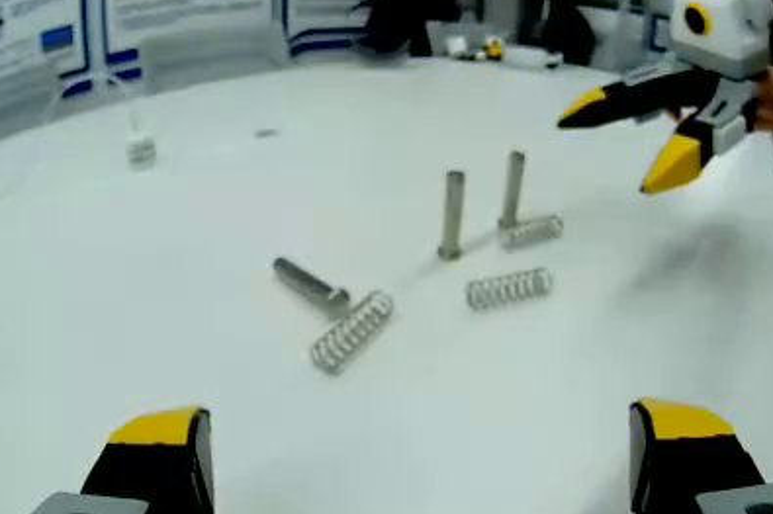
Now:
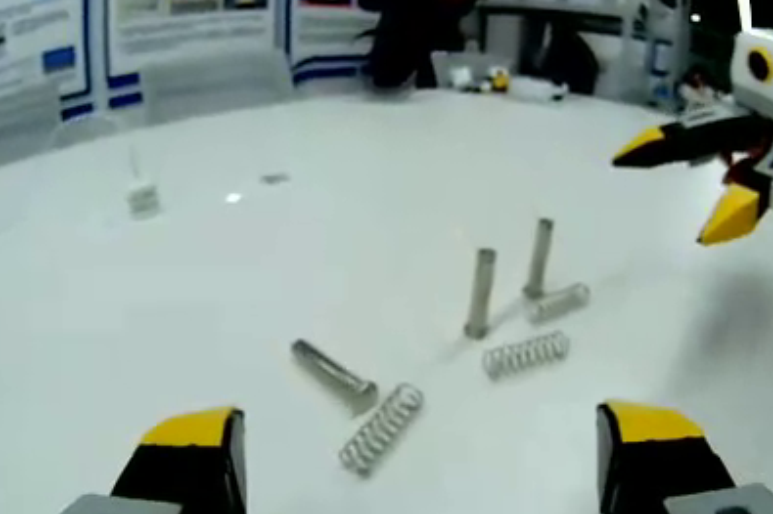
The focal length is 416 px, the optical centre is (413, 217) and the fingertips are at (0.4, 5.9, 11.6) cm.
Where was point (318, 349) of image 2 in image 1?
[296, 264]
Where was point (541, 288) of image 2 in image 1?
[514, 218]
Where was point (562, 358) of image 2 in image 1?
[544, 295]
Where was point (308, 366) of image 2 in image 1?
[286, 280]
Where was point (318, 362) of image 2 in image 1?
[295, 275]
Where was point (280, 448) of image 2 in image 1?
[259, 365]
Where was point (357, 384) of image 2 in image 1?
[328, 290]
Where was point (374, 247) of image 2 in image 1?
[357, 185]
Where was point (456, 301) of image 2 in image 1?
[432, 229]
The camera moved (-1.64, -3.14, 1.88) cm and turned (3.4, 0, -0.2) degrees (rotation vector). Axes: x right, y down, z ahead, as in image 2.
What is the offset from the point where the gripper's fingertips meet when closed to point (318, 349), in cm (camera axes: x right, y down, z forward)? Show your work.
In image 1: (296, 264)
Lens distortion: too large to triangulate
Depth by eye ≈ 21.9 cm
Right of the camera ≈ -5.3 cm
Down from the camera ≈ 7.4 cm
Offset = (right, down, depth) − fingertips = (-5.3, 7.4, 21.9) − (0.4, 5.9, 11.6) = (-5.7, 1.5, 10.3) cm
Between the fingers? no
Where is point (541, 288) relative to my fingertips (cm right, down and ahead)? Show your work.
In image 1: (514, 218)
Lens distortion: small
Without the rotation = (514, 218) rotated by (-3.4, 0, 0.2) degrees = (514, 243)
Parallax in y = 243 − 288 = -45 px
Pixels from centre = 243 − 217 = 26 px
Depth = (focal length × move down − pixels from centre × move ahead) ÷ parallax = (416 × (-3.14) − 26 × 1.88) ÷ (-45) = (-1306.24 − 48.88) ÷ (-45) = -1355.12 ÷ (-45) = 30.1 cm
Right of the camera ≈ 9.7 cm
Down from the camera ≈ 5.4 cm
Offset = (right, down, depth) − fingertips = (9.7, 5.4, 30.1) − (0.4, 5.9, 11.6) = (9.3, -0.5, 18.5) cm
Between the fingers? no
